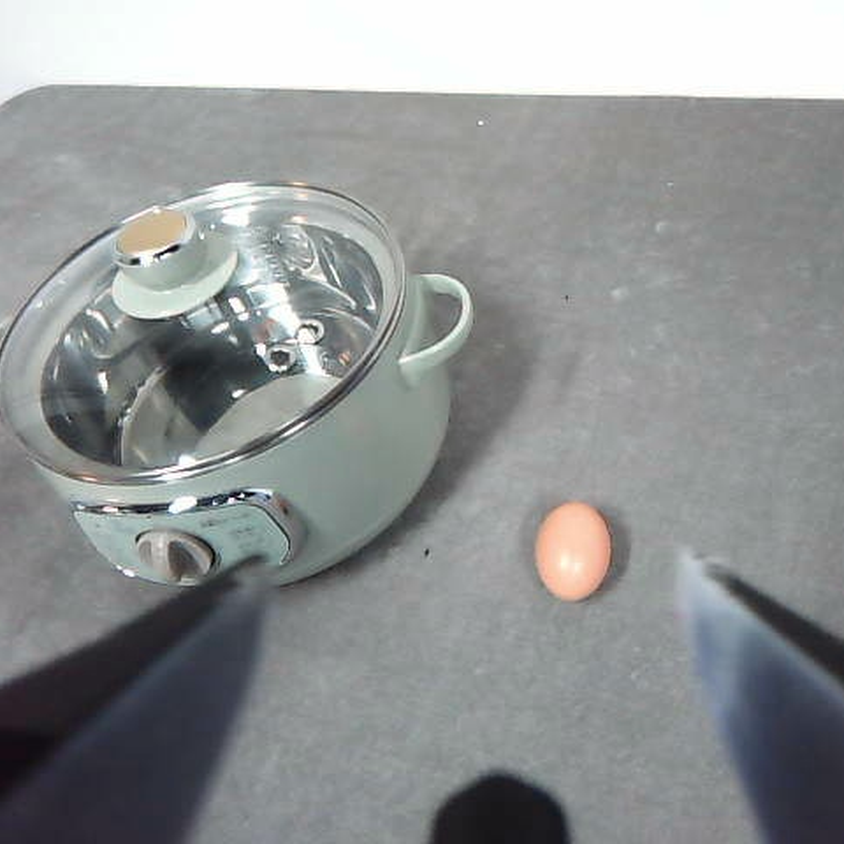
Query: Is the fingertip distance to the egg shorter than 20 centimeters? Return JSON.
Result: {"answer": false}
